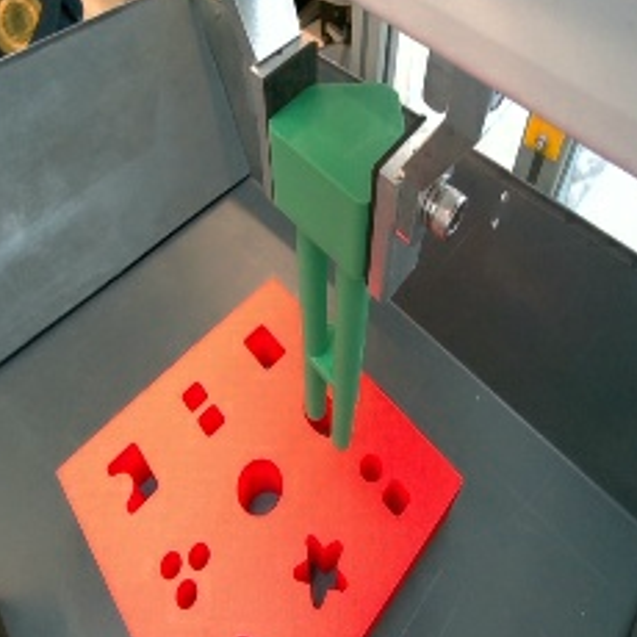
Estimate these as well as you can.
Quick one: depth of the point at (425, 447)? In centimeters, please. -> 34.8
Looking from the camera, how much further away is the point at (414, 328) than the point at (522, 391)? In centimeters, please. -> 6.6
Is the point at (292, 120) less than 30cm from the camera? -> Yes
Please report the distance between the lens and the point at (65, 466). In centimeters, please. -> 34.1
